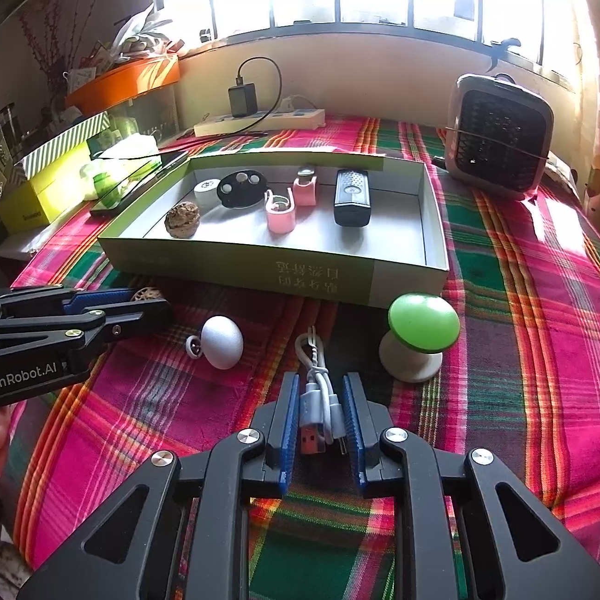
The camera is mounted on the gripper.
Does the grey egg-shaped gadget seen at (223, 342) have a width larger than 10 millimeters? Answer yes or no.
yes

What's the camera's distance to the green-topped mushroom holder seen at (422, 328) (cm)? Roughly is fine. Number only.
11

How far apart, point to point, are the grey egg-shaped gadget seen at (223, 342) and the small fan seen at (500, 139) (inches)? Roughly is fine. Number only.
12

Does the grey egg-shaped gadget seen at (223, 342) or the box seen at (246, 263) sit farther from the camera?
box

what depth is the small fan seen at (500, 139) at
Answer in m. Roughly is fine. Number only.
0.21

